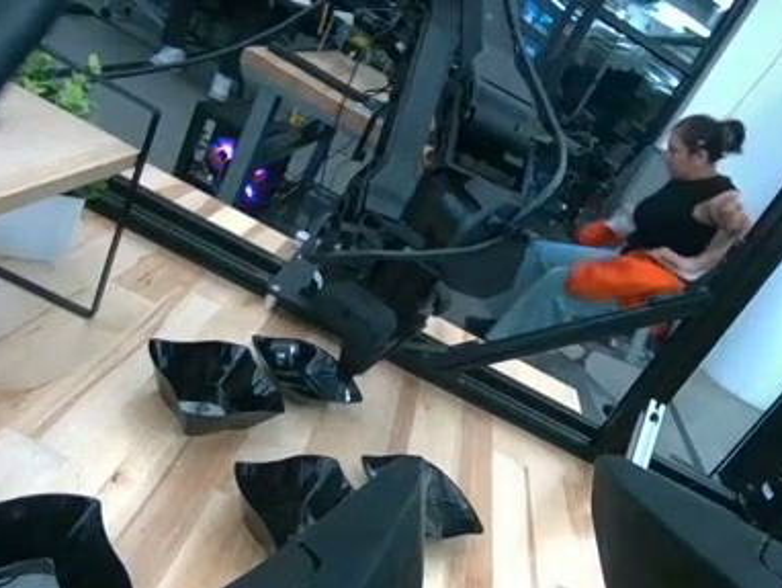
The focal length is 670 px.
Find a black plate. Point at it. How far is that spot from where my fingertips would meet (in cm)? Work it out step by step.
Where the fingertips would meet: pixel (514, 492), depth ~ 11.0 cm
Black plate: pixel (213, 386), depth ~ 52.9 cm
Forward = object depth - fingertip depth = 52.9 - 11.0 = 41.9 cm
Right of the fingertips ~ -20.0 cm
Down from the fingertips ~ -1.1 cm
Total distance = sqrt(forward**2 + right**2 + down**2) = sqrt(41.9**2 + (-20.0)**2 + (-1.1)**2) = 46.4 cm
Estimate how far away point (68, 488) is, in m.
0.401
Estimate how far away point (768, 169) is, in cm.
360.2
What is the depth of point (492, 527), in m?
0.581
